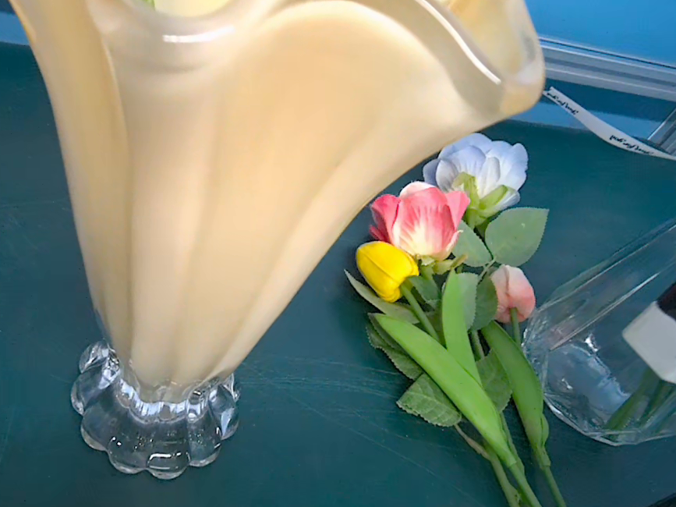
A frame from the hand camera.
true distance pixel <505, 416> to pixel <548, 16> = 44.6cm
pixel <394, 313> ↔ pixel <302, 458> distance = 11.0cm
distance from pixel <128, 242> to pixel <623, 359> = 31.2cm
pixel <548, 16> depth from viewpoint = 62.9cm
